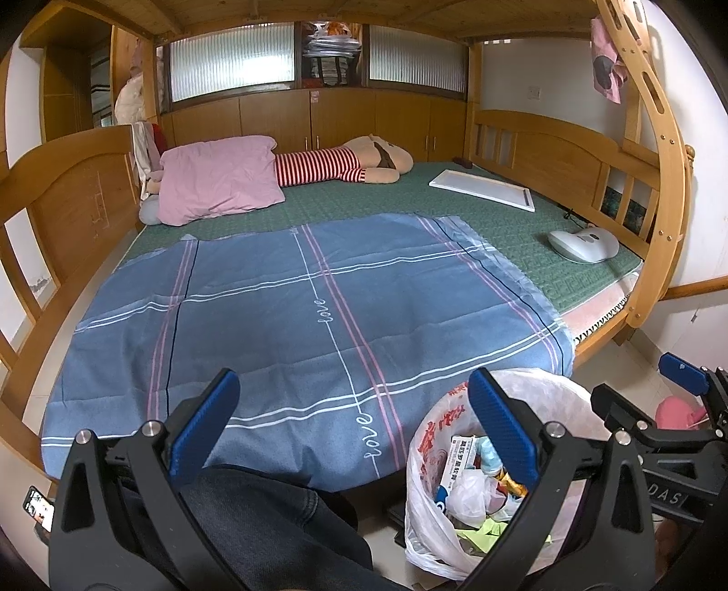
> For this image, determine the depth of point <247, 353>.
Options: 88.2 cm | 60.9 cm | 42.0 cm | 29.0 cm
42.0 cm
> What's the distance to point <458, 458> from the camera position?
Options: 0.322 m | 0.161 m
0.322 m
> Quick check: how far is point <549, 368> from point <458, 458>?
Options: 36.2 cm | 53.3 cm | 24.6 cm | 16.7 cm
24.6 cm
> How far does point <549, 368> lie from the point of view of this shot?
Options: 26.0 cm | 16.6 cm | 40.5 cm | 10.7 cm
40.5 cm
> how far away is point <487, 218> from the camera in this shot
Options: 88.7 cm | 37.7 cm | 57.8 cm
88.7 cm
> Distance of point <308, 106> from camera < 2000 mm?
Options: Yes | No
Yes
